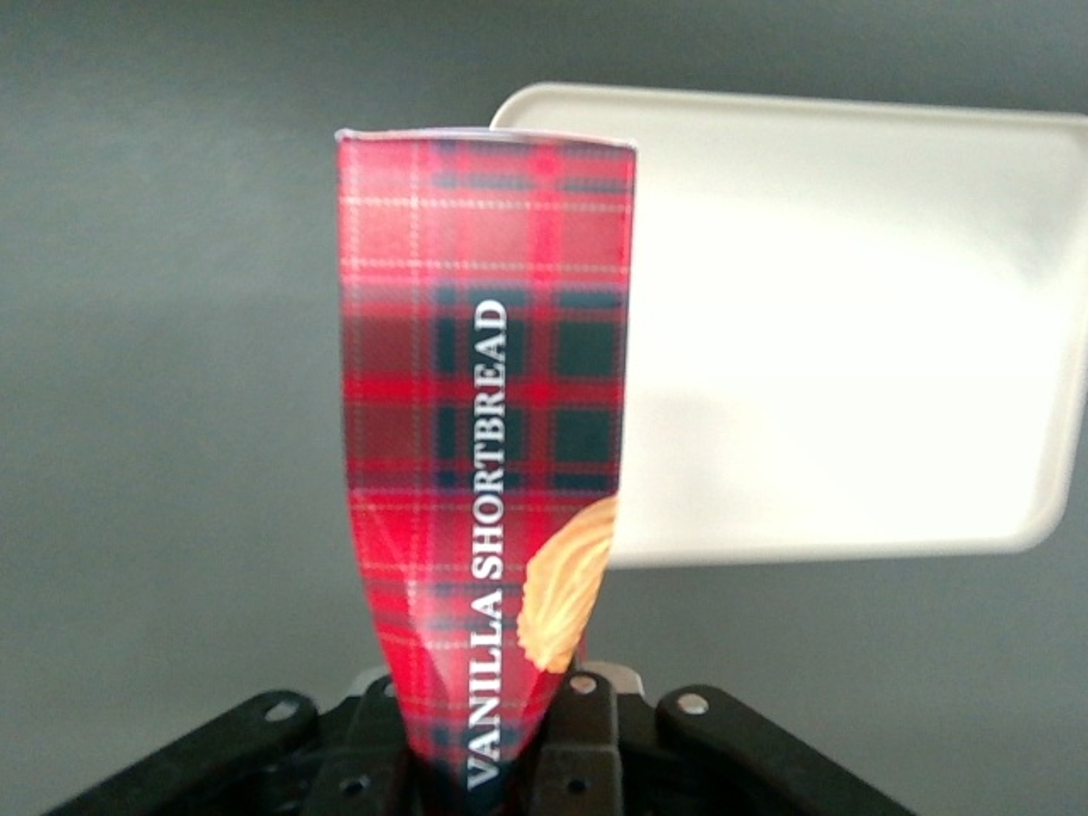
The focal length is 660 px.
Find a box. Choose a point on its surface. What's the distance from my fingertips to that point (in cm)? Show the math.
Where the fingertips would meet: at (499, 628), depth ~ 16.3 cm
Box: at (485, 461), depth ~ 9.5 cm
Forward = object depth - fingertip depth = 9.5 - 16.3 = -6.8 cm
Right of the fingertips ~ 0.3 cm
Down from the fingertips ~ -4.6 cm
Total distance = sqrt(forward**2 + right**2 + down**2) = sqrt((-6.8)**2 + 0.3**2 + (-4.6)**2) = 8.2 cm
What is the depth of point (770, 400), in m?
0.400
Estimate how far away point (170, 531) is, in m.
0.373
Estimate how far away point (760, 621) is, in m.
0.435
